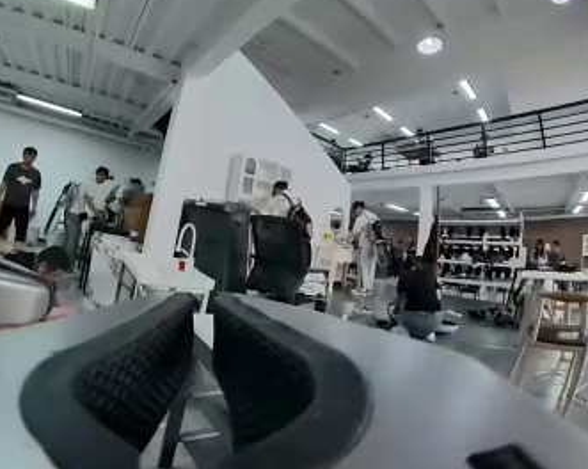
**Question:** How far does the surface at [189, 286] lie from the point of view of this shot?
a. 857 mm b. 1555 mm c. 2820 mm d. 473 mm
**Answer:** b

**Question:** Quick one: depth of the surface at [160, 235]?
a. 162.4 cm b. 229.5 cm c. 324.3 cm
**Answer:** b

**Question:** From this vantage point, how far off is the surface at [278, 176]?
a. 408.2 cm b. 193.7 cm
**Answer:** a

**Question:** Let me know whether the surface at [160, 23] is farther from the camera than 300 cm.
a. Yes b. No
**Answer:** b

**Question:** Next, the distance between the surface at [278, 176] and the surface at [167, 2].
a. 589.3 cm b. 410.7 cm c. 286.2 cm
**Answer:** c

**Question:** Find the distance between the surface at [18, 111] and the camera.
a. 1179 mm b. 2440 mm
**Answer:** b

